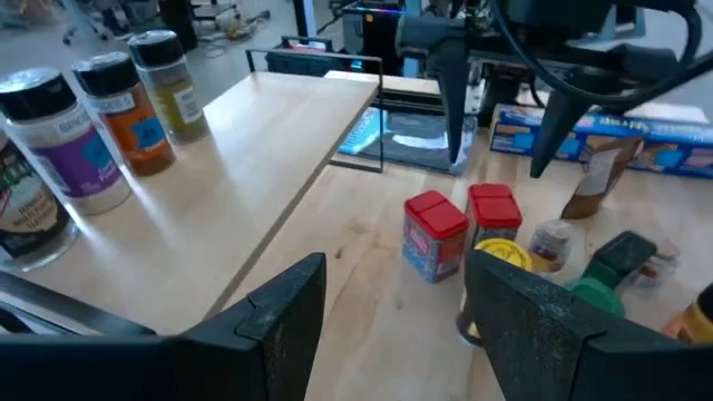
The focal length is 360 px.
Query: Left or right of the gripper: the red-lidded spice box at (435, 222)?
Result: right
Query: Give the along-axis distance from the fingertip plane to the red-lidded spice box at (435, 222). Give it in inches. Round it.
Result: 10 in
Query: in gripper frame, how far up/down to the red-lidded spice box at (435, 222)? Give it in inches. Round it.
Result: down: 4 in
